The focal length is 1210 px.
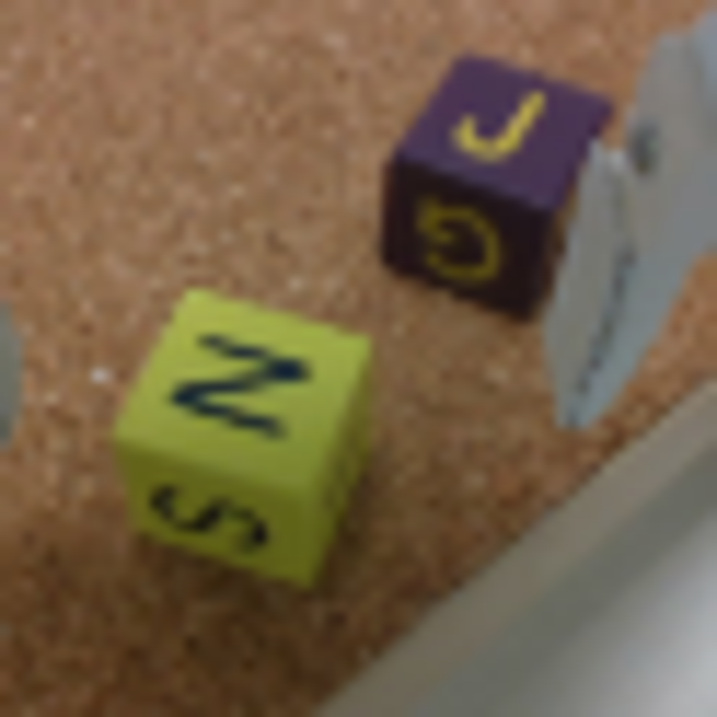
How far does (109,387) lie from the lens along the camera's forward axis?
24.5 cm

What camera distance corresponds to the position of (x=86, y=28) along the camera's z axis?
1.040 feet

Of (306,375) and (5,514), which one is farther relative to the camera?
(5,514)

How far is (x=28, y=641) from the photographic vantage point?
0.211 metres

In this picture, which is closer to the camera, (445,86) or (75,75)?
(445,86)

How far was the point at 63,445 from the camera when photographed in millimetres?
236

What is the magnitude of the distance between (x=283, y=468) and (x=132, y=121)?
5.20 inches

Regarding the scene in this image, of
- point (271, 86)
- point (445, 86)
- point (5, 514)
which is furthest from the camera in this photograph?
point (271, 86)

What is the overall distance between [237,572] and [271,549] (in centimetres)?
1.4

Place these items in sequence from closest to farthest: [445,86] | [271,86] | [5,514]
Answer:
[5,514], [445,86], [271,86]

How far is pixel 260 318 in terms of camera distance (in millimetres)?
213

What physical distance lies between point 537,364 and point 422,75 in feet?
0.311

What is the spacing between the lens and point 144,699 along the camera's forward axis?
0.205m

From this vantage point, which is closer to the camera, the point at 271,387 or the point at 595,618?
the point at 271,387

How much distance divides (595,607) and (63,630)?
175 mm

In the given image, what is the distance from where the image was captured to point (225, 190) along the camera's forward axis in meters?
0.281

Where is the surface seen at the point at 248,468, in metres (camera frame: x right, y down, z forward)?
(-0.018, 0.018, 0.195)

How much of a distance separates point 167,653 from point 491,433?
0.250 ft

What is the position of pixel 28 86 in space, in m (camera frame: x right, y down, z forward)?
(-0.082, -0.068, 0.302)

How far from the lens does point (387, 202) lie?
0.825ft

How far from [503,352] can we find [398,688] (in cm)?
7.2

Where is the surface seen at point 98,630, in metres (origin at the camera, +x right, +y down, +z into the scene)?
(-0.046, 0.048, 0.212)

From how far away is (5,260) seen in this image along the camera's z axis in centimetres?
26.6
